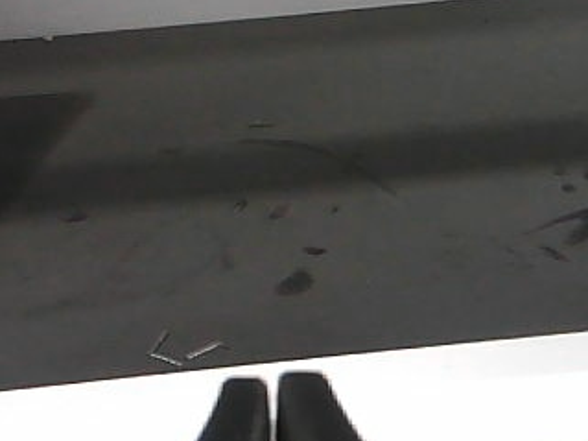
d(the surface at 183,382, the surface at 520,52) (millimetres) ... 574
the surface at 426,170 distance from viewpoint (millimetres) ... 589
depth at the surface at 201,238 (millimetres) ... 518
